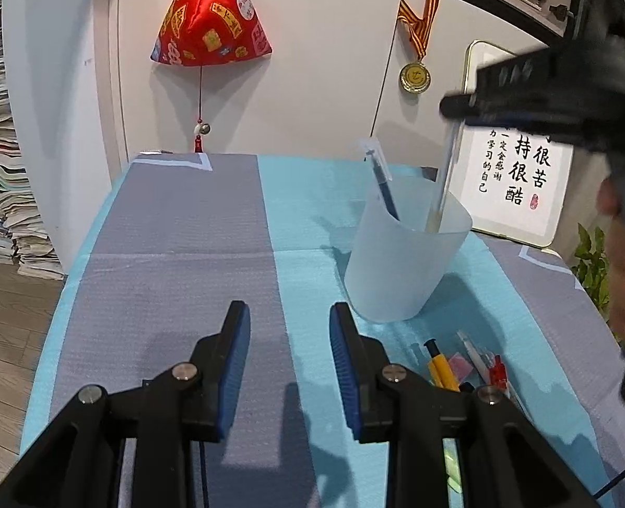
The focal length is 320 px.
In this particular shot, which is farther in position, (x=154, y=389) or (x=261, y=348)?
(x=261, y=348)

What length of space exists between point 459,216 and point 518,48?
0.646 m

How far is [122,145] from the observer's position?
552 millimetres

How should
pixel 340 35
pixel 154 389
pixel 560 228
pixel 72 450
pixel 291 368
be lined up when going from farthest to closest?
1. pixel 560 228
2. pixel 340 35
3. pixel 291 368
4. pixel 154 389
5. pixel 72 450

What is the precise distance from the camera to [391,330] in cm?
24.2

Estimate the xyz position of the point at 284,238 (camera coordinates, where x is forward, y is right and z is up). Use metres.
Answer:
(0.299, -0.026, 0.015)

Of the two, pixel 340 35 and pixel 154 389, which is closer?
pixel 154 389

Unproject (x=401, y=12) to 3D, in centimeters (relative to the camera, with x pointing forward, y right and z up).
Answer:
(45.2, 17.3, 44.0)

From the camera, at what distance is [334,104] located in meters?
0.576

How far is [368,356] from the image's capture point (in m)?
0.087

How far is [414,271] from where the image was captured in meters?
0.205

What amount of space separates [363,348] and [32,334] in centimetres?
98.0

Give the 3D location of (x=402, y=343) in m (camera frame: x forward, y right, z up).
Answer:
(0.234, 0.069, -0.069)

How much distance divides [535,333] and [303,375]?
234mm

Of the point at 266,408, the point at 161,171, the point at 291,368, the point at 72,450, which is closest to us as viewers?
the point at 72,450

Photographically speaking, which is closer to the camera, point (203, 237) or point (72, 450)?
point (72, 450)

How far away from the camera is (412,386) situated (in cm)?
7.3

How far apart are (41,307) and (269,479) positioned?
3.092 feet

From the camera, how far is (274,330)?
22.5 centimetres

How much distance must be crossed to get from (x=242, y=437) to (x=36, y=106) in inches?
25.83

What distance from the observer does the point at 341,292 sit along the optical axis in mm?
263

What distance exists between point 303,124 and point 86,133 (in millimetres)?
430

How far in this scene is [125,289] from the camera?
0.220m
